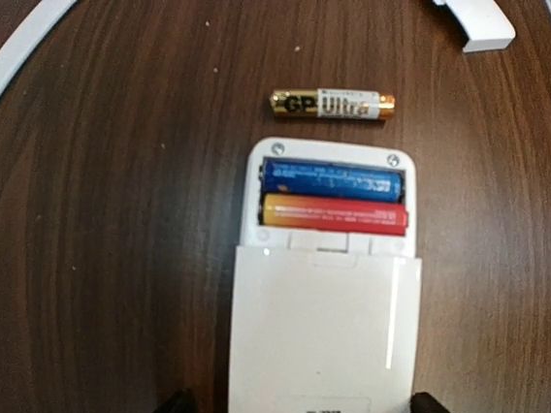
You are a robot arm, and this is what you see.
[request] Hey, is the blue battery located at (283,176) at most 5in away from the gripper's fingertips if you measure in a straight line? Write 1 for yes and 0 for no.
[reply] 1
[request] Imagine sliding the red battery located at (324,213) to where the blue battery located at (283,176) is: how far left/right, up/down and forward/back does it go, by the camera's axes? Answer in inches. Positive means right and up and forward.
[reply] [-0.5, 0.4, 0.0]
